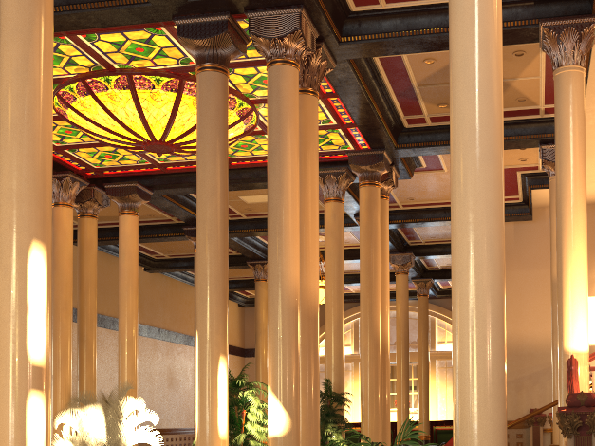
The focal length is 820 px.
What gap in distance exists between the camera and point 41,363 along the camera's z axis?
19.7 feet

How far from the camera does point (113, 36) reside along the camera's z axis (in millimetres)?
11235

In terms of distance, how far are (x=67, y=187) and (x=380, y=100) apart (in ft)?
20.3

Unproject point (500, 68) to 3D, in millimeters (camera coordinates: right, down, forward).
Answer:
(1308, -996, 5546)

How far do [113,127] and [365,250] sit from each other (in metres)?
4.26

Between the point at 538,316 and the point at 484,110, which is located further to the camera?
the point at 538,316

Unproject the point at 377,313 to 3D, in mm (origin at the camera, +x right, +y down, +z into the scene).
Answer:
(1319, 1475, 13710)

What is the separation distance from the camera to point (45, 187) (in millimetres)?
6336

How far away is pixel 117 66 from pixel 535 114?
6.24 m

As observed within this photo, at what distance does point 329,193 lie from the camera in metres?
15.2

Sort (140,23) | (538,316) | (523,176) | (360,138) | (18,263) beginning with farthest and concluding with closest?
(538,316) > (523,176) > (360,138) > (140,23) > (18,263)

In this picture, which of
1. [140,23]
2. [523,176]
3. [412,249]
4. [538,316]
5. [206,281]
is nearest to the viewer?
[206,281]

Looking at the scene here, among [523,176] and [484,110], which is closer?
[484,110]

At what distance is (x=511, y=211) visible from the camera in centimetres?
1840

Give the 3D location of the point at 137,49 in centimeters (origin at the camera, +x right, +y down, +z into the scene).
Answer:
(-202, -212, 1157)

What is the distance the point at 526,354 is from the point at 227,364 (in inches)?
436

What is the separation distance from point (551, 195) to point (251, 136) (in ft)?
16.7

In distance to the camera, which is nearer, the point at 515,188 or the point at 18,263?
the point at 18,263

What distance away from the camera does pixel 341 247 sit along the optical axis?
49.3 feet

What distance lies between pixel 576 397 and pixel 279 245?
3.70 m

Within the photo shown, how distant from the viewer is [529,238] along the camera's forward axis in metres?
19.1

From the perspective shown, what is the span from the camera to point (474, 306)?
5122mm

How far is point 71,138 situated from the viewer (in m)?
14.9
